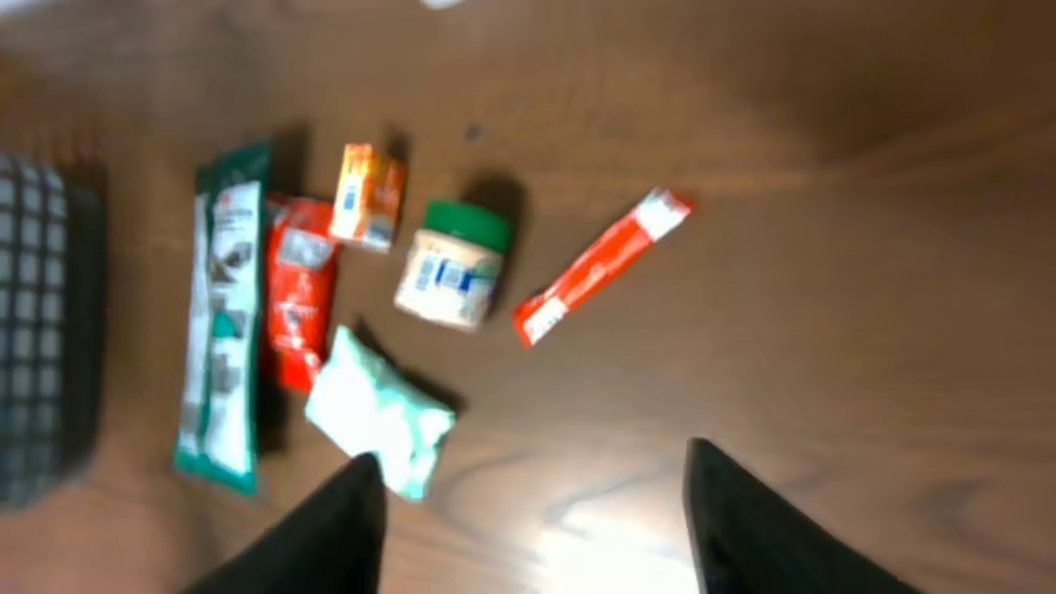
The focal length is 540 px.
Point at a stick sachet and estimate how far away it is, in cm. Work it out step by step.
Pixel: (598, 263)
Edge pixels: (518, 332), (680, 195)
Size in the image = sqrt((680 - 518)^2 + (332 - 195)^2) = 212 px
Real size ≈ 15.2 cm
Distance from the camera = focal length * real size / size in the image = 540 * 15.2 / 212 = 38.7 cm
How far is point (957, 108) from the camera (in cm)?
32.5
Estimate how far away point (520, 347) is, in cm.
40.8
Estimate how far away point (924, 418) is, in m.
0.315
